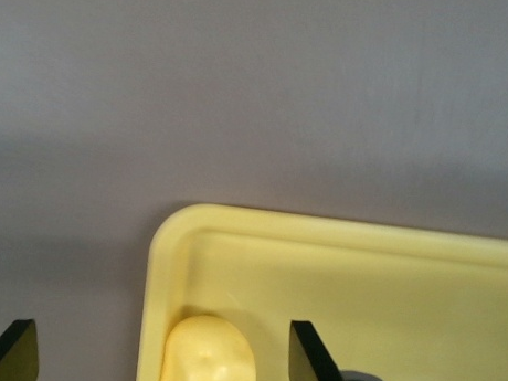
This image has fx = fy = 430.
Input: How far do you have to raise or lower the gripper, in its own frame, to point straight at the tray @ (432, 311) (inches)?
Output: down by 1.3
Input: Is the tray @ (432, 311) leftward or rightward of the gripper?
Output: right
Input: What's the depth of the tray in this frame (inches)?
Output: 11.3
